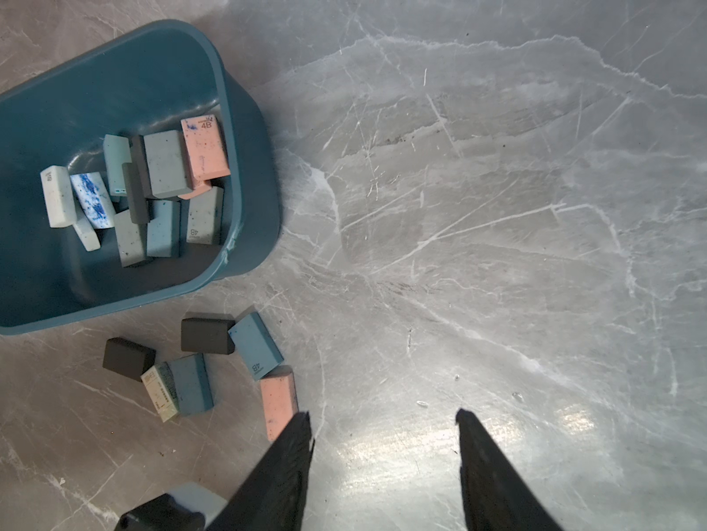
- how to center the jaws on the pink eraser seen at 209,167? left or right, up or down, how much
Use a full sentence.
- Getting the TCP in line with the pink eraser seen at 209,167 takes 13.4cm left and 4.6cm up.
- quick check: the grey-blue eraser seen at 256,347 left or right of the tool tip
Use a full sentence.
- For alignment with the grey-blue eraser seen at 256,347, the direction of travel is left.
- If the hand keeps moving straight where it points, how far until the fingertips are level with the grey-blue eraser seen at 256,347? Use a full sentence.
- The forward offset of the grey-blue eraser seen at 256,347 from the gripper's fingertips along the tool axis is 11.6cm.
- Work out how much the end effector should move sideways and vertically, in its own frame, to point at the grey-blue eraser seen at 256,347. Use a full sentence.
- To line the gripper up with the grey-blue eraser seen at 256,347 in its own frame, it should move 10.1cm left and 7.4cm down.
